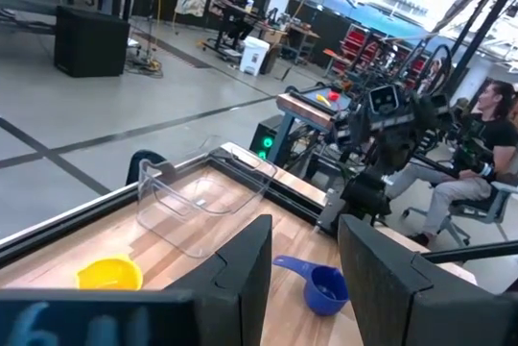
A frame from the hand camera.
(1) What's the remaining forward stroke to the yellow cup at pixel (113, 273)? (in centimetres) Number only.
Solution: 23.5
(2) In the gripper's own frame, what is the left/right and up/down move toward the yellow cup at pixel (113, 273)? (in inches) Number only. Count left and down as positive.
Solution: (9.0, 7.9)
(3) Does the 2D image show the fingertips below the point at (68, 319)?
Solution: no
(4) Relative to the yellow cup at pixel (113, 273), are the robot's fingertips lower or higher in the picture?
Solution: higher
